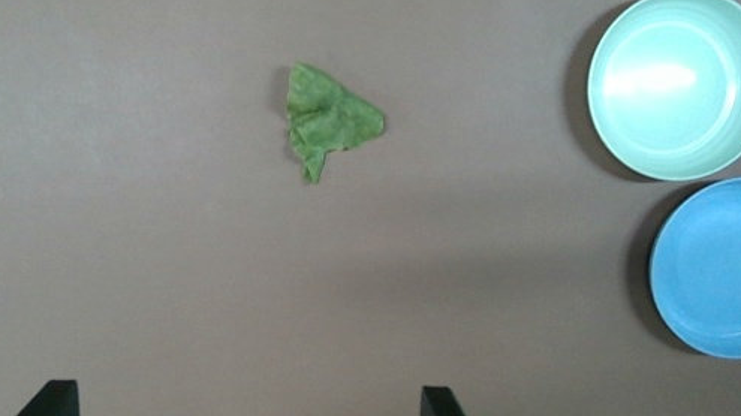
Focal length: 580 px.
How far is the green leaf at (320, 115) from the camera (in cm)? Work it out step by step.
Actual span ≈ 9.7 cm
Opposite edges: (289, 75), (345, 148)
Span in the image = √((345 - 289)² + (148 - 75)²) = 92 px
Depth = focal length · actual span / span in the image = 580 · 9.7 / 92 = 61.2 cm
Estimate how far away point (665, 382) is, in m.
0.65
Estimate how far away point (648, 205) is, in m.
0.64
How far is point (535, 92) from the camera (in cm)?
62.3
